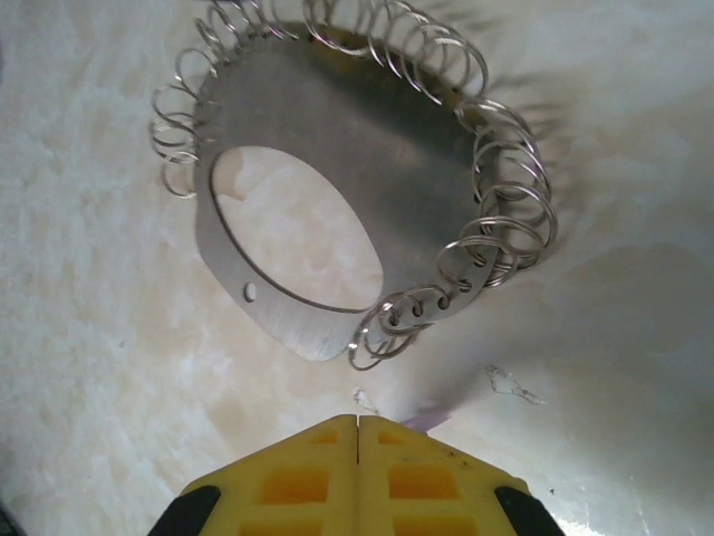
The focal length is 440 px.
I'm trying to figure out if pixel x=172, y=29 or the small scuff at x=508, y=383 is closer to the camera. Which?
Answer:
the small scuff at x=508, y=383
